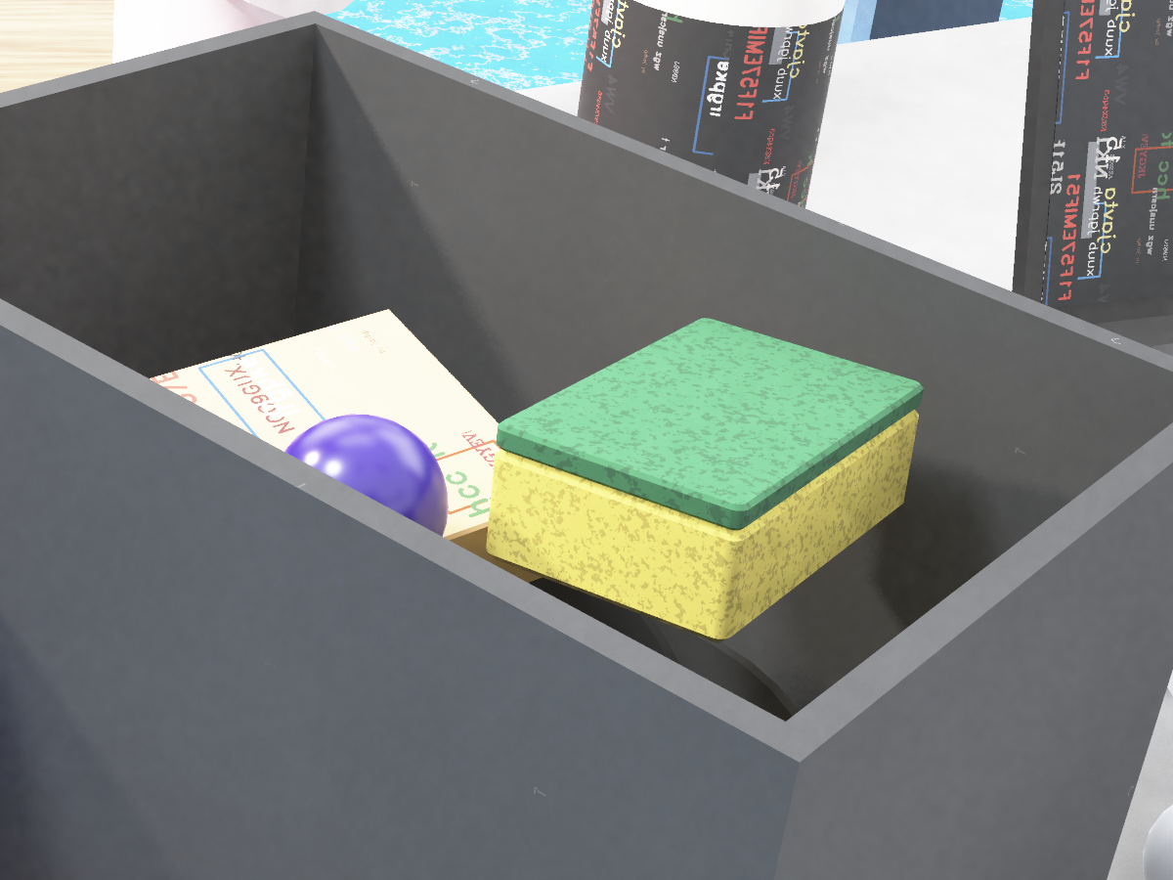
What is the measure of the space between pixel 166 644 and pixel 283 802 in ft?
0.135

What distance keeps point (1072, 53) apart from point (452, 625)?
0.548 metres

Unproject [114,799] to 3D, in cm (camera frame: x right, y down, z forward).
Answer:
(-10.5, 8.0, 49.4)

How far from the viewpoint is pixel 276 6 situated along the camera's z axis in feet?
2.684

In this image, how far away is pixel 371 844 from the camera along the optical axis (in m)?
0.442

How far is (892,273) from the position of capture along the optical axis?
0.553m

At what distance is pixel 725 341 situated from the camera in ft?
1.796

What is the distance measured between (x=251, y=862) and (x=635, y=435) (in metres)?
0.124

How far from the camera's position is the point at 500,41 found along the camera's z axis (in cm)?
318.1

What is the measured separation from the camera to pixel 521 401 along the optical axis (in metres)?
0.645

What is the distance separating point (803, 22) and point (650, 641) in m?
0.265

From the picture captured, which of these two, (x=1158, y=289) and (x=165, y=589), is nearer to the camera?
(x=165, y=589)

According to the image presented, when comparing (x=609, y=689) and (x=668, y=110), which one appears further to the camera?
(x=668, y=110)

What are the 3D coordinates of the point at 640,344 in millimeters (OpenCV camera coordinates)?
(15, -26, 611)

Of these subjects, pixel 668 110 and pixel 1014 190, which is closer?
pixel 668 110

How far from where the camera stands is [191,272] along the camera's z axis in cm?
64.5

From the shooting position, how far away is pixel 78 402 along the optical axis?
454 millimetres
